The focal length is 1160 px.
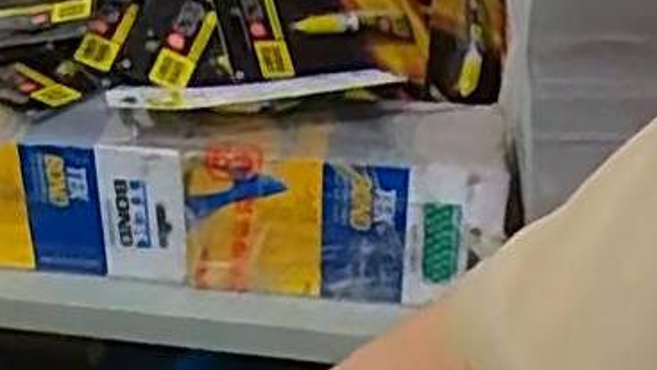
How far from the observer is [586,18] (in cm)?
56.8

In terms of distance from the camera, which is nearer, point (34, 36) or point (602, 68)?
point (602, 68)

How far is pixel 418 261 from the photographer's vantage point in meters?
0.651

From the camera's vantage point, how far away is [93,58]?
716mm

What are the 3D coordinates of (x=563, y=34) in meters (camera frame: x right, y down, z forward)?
(0.109, -0.071, 0.571)

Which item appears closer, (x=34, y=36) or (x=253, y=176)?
(x=253, y=176)

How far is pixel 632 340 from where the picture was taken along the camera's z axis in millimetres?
318

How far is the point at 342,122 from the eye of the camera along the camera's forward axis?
0.661m

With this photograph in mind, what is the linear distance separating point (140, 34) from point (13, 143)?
0.126m

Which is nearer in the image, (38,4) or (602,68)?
(602,68)

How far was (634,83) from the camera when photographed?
0.583 m

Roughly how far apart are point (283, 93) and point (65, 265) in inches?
6.57

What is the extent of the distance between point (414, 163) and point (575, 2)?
122 millimetres

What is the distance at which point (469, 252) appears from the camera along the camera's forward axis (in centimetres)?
64.8

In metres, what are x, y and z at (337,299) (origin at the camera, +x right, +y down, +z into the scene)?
(0.004, 0.065, 0.672)

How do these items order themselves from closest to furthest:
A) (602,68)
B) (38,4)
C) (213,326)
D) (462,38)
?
(602,68), (213,326), (38,4), (462,38)

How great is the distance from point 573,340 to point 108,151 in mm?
365

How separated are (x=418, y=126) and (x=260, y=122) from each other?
8.8 cm

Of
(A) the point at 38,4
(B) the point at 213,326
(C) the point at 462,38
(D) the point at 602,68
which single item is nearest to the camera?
(D) the point at 602,68

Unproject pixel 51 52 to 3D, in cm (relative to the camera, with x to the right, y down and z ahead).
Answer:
(-17.2, -8.2, 70.7)

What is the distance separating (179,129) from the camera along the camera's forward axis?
64.6 centimetres

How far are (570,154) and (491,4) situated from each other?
0.257 m

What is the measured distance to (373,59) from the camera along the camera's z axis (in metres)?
0.756
